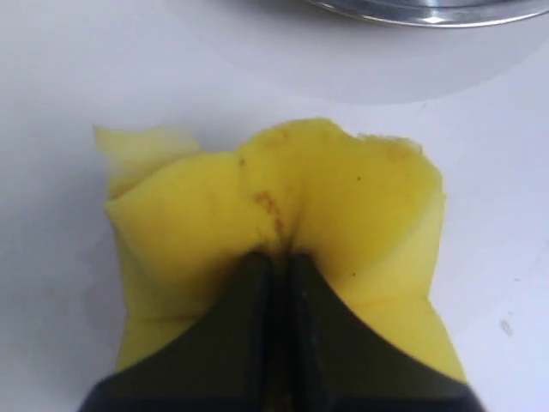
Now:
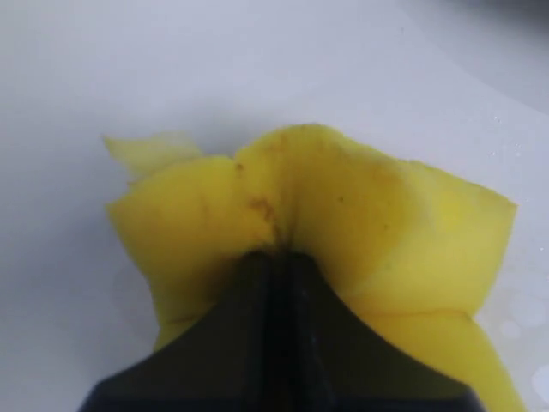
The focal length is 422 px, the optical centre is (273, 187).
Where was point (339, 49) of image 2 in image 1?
[86, 27]
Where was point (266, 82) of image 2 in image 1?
[15, 57]
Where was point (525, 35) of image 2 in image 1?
[243, 21]
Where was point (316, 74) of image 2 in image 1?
[64, 50]
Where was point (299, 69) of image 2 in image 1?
[48, 45]
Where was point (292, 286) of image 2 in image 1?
on the gripper
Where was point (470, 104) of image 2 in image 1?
[200, 79]
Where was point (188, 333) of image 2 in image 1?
on the gripper
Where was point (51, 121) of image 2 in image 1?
out of view
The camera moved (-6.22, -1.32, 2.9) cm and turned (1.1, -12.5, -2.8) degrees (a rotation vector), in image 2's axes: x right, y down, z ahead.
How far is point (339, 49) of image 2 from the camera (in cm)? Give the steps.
Same point in image 1: (86, 27)
Lens distortion: small
Without the rotation = (86, 27) rotated by (-1.1, 12.5, 2.8) degrees = (196, 40)
Parallax in x = 196 − 339 = -143 px
Pixels from centre = 196 − 273 = -77 px
Depth = (focal length × move right − pixels from centre × move ahead) / parallax = (422 × (-6.22) − (-77) × 2.9) / (-143) = (-2624.84 − (-223.3)) / (-143) = -2401.54 / (-143) = 16.8 cm
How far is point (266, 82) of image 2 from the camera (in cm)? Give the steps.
Same point in image 1: (15, 57)
Lens distortion: small
Without the rotation = (15, 57) rotated by (-1.1, 12.5, 2.8) degrees = (135, 69)
Parallax in x = 135 − 266 = -131 px
Pixels from centre = 135 − 273 = -138 px
Depth = (focal length × move right − pixels from centre × move ahead) / parallax = (422 × (-6.22) − (-138) × 2.9) / (-131) = (-2624.84 − (-400.2)) / (-131) = -2224.64 / (-131) = 17.0 cm
